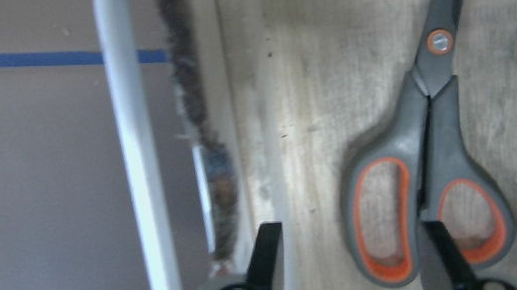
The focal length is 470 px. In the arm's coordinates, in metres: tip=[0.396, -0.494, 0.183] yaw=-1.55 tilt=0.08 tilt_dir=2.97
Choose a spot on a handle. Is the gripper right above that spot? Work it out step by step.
Handle: at (398, 146)
Going straight down, the gripper lands at: (344, 182)
Offset right in the picture ≈ 0.024 m
Offset up in the picture ≈ 0.017 m
Picture right, in the arm's axes = (cos(yaw), sin(yaw)) = (cos(-1.55), sin(-1.55)) = (0.021, -1.000)
Picture up, in the arm's axes = (-sin(yaw), cos(yaw)) = (1.000, 0.021)
Move = offset right · picture right + offset up · picture up = 0.024 · (0.021, -1.000) + 0.017 · (1.000, 0.021) = (0.018, -0.024) m
New position = tip + move = (0.396, -0.494) + (0.018, -0.024) = (0.414, -0.518) m
Distance to move = √(0.018² + (-0.024)²) = 0.030 m
Lined up (within 0.02 m)? 0.030 ≥ 0.02, so no
